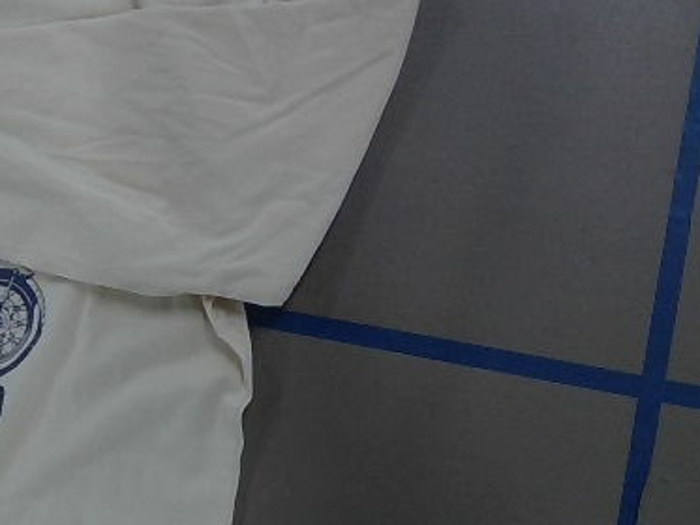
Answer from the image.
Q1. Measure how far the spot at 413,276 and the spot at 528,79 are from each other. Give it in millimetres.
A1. The distance is about 104 mm.

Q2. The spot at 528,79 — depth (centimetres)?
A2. Roughly 39.7 cm.

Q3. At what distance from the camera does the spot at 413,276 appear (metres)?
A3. Somewhere near 0.393 m.

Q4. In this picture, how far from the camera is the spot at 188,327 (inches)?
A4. 15.4 in or so.

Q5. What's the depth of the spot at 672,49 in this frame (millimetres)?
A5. I'd say 394 mm.

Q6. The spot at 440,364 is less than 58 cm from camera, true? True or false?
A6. True

